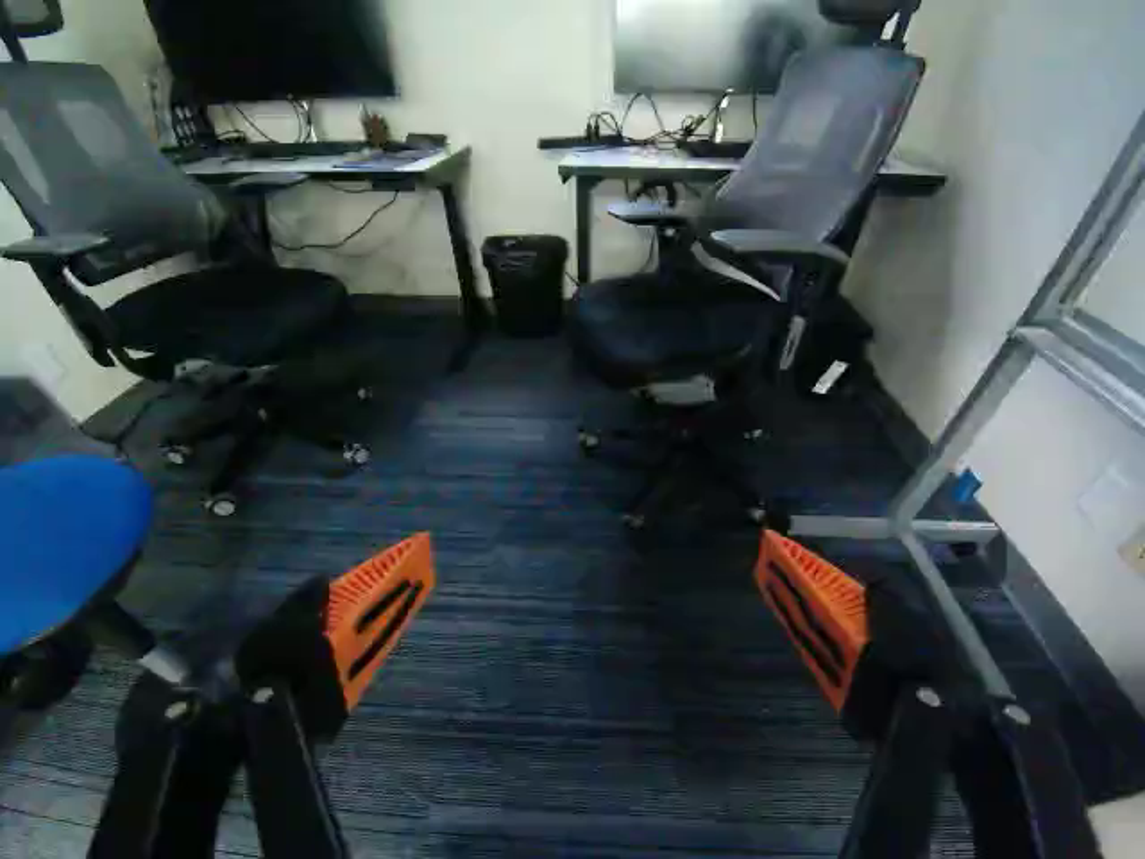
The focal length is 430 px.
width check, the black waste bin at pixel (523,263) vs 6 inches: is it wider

Yes

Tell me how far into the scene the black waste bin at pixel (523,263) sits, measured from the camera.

Estimated at 184.8 centimeters.

